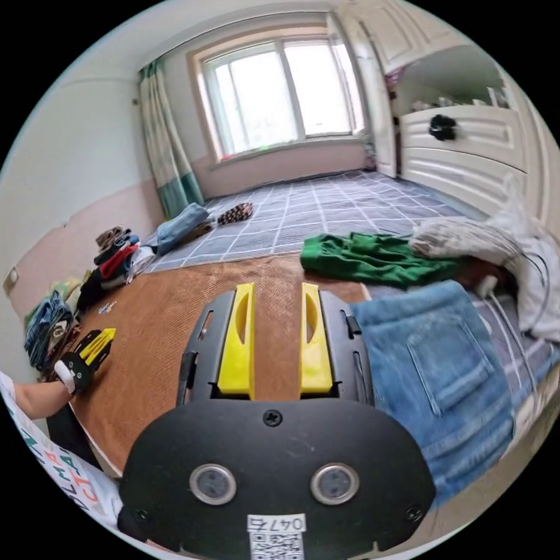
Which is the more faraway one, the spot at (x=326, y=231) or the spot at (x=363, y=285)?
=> spot at (x=326, y=231)
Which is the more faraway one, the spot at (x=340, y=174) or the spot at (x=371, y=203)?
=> spot at (x=340, y=174)
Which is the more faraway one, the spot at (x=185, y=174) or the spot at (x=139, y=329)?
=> spot at (x=185, y=174)
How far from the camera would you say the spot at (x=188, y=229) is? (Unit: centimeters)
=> 99.0
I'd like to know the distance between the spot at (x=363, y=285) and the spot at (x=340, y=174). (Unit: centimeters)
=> 196.5
